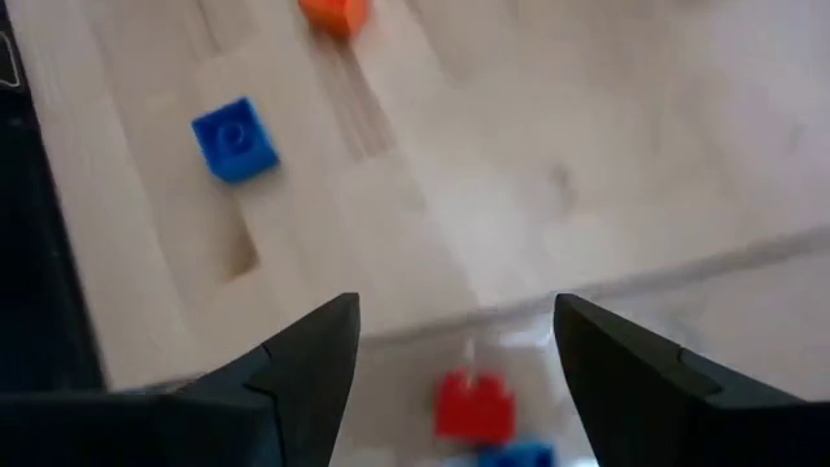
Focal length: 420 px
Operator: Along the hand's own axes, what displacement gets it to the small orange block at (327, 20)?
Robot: Left by 6.3 centimetres, up by 8.7 centimetres, forward by 17.3 centimetres
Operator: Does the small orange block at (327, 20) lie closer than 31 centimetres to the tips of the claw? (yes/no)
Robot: Yes
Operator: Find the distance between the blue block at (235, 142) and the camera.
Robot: ~21.7 centimetres
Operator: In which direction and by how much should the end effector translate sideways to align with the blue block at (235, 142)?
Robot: Left by 10.5 centimetres
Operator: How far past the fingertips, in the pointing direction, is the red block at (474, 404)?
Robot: ~4.4 centimetres
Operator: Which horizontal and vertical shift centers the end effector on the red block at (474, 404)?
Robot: Right by 1.3 centimetres, down by 7.2 centimetres
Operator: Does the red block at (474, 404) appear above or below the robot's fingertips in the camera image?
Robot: Below
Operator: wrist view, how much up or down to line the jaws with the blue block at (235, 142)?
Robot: Up by 2.5 centimetres
